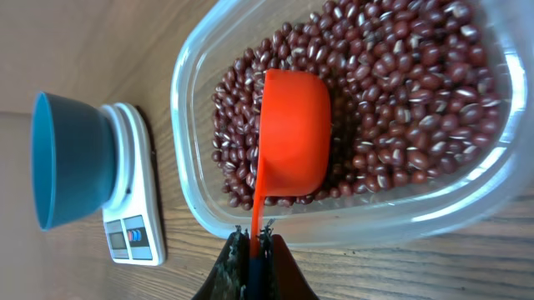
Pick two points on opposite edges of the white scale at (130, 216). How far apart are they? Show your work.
Actual size ≈ 21.1 cm
Opposite edges: (115, 103), (138, 264)
Size in the image = sqrt((138 - 115)^2 + (264 - 103)^2) = 163 px
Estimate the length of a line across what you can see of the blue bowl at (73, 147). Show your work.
Actual size ≈ 13.8 cm
Opposite edges: (73, 100), (73, 220)
Size in the image = 220 - 100 = 120 px
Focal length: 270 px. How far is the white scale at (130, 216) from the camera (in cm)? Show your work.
Distance from the camera = focal length * actual size / size in the image = 270 * 21.1 / 163 = 35.0 cm
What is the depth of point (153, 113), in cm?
34.9
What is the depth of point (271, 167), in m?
0.110
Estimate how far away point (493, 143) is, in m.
0.094
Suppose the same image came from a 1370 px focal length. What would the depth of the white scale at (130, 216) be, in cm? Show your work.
Distance from the camera = focal length * actual size / size in the image = 1370 * 21.1 / 163 = 177.3 cm
